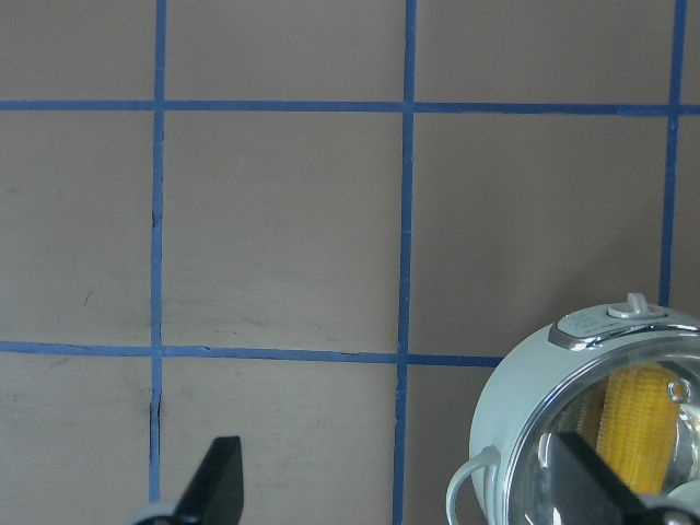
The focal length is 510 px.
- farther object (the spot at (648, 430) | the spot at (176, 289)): The spot at (176, 289).
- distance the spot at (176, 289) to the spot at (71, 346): 12.1 centimetres.
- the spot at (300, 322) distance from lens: 48.6 centimetres.
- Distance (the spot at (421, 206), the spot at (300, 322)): 16.0 centimetres.
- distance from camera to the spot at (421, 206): 47.7 centimetres.
